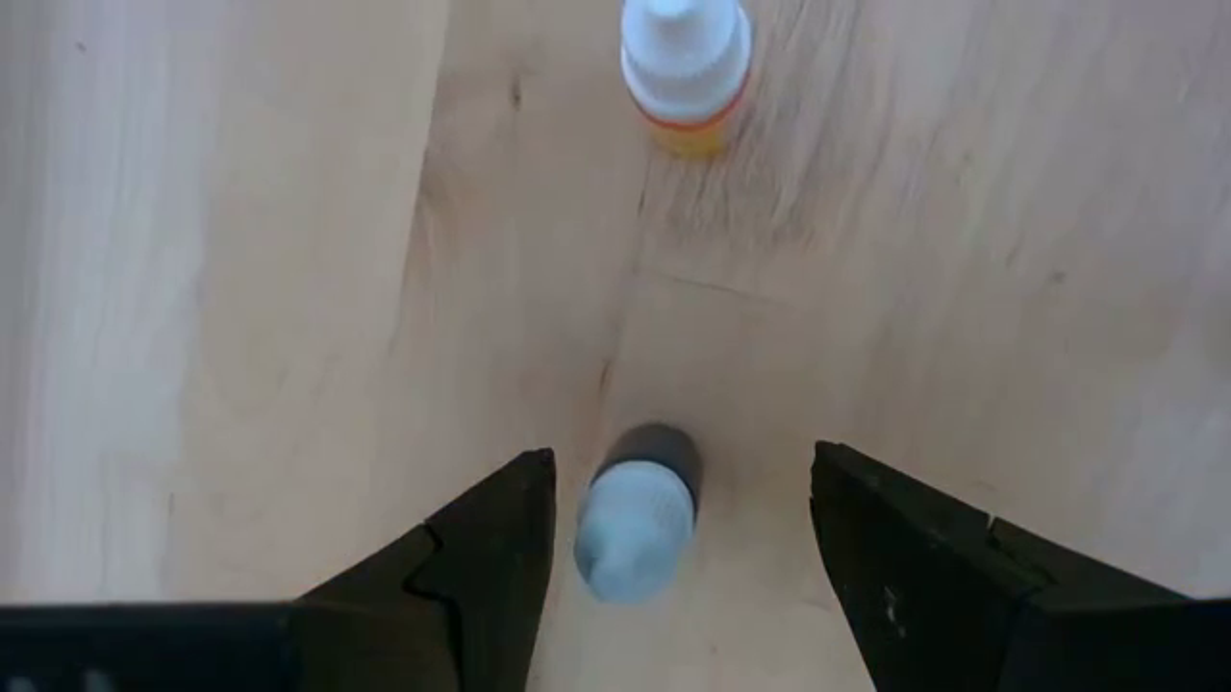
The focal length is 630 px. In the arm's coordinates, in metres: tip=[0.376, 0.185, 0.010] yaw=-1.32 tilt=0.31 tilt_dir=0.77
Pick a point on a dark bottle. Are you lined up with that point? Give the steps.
Dark bottle: at (639, 510)
Where the gripper would land: (678, 460)
Error right in the picture ≈ -0.003 m
Error up in the picture ≈ 0.000 m
Picture right, in the arm's axes = (cos(yaw), sin(yaw)) = (cos(-1.32), sin(-1.32)) = (0.248, -0.969)
Picture up, in the arm's axes = (-sin(yaw), cos(yaw)) = (0.969, 0.248)
Move = error right · picture right + error up · picture up = -0.003 · (0.248, -0.969) + 0.000 · (0.969, 0.248) = (-0.001, 0.003) m
New position = tip + move = (0.376, 0.185) + (-0.001, 0.003) = (0.375, 0.188) m
Length of the move = √((-0.001)² + 0.003²) = 0.003 m
Lined up (within 0.02 m)? 0.003 < 0.02, so yes
